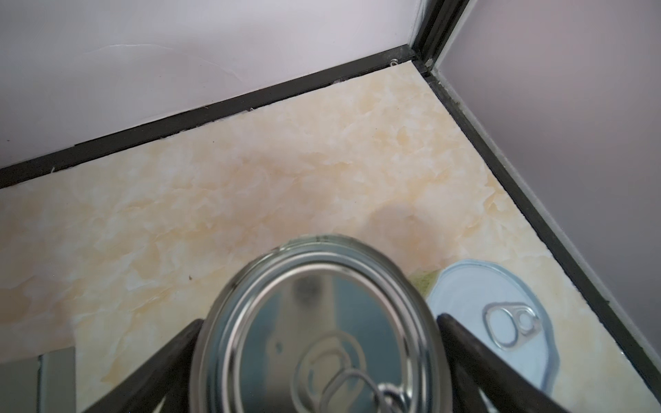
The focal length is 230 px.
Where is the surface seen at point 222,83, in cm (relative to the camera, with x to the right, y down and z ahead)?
(-11.2, -12.0, 26.5)

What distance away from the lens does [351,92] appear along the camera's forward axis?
0.266m

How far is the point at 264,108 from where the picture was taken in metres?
0.252

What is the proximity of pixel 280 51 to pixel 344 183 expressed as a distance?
164 millimetres

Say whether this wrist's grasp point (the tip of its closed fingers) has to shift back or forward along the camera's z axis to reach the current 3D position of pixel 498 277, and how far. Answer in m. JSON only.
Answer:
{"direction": "forward", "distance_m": 0.046}

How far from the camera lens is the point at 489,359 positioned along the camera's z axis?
0.224 feet

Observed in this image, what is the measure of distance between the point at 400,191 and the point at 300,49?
0.633 feet

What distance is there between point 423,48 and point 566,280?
0.963 feet

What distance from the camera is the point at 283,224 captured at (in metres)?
0.208

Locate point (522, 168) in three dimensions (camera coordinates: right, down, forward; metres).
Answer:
(0.246, -0.031, 0.281)

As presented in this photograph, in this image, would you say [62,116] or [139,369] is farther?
[62,116]

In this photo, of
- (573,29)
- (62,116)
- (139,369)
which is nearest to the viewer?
(139,369)

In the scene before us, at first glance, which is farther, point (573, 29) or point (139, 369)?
point (573, 29)

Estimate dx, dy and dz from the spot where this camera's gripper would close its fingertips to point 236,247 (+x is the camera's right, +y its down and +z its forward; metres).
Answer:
(-0.071, -0.009, 0.104)

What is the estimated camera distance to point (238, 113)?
0.830 ft

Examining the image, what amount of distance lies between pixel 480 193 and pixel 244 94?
27.7 centimetres

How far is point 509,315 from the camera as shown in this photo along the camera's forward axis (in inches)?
5.25

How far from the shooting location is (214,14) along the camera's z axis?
0.215 m

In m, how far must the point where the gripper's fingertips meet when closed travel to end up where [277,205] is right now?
0.132

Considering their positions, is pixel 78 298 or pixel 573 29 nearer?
pixel 78 298

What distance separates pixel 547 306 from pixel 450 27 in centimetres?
30.3

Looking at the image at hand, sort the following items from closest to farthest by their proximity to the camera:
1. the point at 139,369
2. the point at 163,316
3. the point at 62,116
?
the point at 139,369
the point at 163,316
the point at 62,116

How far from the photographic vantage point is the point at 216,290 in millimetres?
186

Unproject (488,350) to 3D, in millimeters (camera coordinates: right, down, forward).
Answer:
(52, 45, 72)

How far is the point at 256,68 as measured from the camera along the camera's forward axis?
26.8cm

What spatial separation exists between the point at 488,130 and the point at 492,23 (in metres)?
0.115

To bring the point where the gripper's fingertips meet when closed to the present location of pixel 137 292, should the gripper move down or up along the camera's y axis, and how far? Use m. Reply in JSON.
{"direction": "down", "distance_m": 0.021}
